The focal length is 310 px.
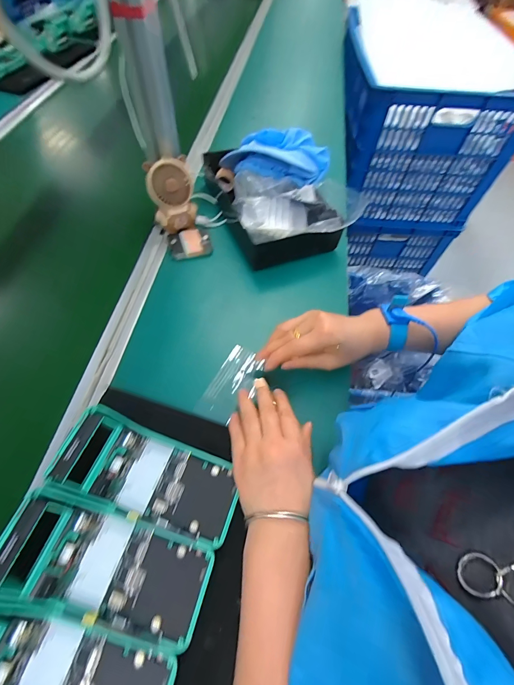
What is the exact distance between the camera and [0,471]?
22.75 inches

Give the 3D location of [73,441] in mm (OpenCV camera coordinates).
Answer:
(-168, 91, 287)

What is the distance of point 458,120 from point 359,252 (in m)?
0.473

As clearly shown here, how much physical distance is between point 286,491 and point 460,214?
1.145 m

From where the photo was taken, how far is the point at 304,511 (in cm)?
27.5

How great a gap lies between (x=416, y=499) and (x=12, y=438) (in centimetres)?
71.8

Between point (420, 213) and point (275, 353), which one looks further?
point (420, 213)

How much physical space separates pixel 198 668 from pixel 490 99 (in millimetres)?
1164

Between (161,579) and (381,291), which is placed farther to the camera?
(381,291)

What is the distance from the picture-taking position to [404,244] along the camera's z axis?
115.3 centimetres

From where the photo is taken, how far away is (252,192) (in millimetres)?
534

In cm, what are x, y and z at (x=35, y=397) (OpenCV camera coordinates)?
(-47.1, 11.6, 67.0)

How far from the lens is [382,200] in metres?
1.033

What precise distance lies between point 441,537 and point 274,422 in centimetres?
16.9

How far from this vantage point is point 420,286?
27.19 inches

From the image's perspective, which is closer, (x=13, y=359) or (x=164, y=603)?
(x=164, y=603)

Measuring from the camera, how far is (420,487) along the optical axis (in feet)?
0.693

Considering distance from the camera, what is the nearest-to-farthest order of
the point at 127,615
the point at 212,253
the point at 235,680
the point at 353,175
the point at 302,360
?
the point at 235,680, the point at 127,615, the point at 302,360, the point at 212,253, the point at 353,175

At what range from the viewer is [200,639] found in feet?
0.853

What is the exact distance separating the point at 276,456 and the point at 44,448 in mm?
581

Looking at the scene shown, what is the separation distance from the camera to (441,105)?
2.542ft

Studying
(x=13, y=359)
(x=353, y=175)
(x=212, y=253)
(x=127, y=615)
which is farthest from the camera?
(x=353, y=175)

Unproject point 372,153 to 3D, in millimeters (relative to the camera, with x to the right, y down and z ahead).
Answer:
(334, -547, 912)
